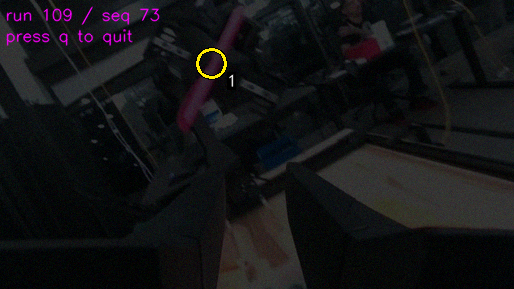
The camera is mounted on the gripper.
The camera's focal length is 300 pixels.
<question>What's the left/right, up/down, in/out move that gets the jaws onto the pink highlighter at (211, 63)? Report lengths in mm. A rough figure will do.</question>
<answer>left by 26, then up by 3, then forward by 229</answer>
